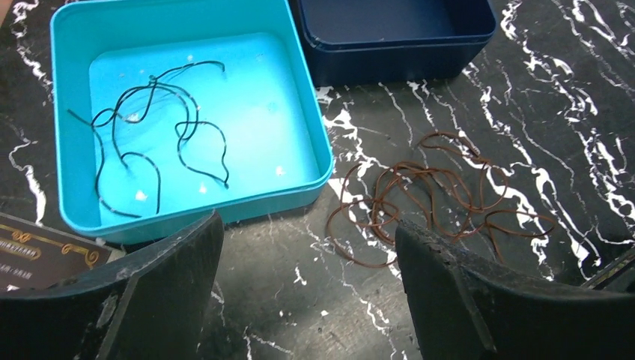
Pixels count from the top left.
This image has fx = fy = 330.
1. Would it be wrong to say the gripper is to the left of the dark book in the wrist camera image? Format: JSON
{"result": "yes"}
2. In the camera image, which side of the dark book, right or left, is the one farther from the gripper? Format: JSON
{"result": "left"}
